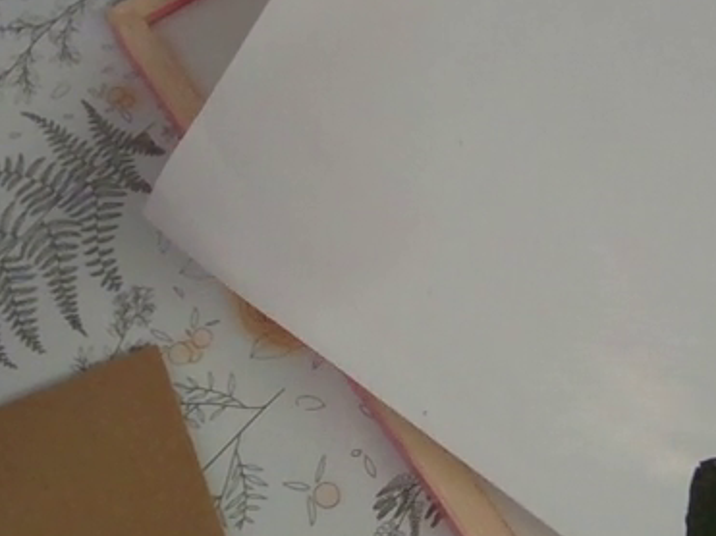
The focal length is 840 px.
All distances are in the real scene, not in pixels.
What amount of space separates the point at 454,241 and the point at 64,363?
0.162m

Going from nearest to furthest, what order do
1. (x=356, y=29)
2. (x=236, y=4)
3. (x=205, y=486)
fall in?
1. (x=356, y=29)
2. (x=205, y=486)
3. (x=236, y=4)

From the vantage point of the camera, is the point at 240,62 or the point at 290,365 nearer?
the point at 240,62

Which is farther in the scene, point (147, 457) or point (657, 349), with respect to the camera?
point (147, 457)

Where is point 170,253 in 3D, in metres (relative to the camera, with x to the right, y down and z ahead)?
(-0.078, -0.006, 0.342)

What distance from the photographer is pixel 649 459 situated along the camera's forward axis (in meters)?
0.279

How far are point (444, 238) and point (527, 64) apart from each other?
2.38 inches

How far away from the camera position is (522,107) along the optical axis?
0.261m

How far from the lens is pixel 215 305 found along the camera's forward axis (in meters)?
0.334

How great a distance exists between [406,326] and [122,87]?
0.182 meters

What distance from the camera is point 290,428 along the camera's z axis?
1.043ft

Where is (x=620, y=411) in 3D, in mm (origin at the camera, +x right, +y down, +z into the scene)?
(82, 45, 278)

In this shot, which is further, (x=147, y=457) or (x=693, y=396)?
(x=147, y=457)

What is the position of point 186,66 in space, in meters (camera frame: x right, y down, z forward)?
(-0.077, -0.090, 0.362)

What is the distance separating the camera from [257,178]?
10.93 inches

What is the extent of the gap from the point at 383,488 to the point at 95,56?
0.231 m

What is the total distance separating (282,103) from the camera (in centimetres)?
26.8

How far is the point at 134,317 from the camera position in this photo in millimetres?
332

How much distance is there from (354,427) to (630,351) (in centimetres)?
10.3

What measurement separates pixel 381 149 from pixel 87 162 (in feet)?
0.503

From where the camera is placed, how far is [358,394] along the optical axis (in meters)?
0.320

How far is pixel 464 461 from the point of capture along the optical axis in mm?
291

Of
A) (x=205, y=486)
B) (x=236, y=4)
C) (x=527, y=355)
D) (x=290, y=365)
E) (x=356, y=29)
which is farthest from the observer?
(x=236, y=4)
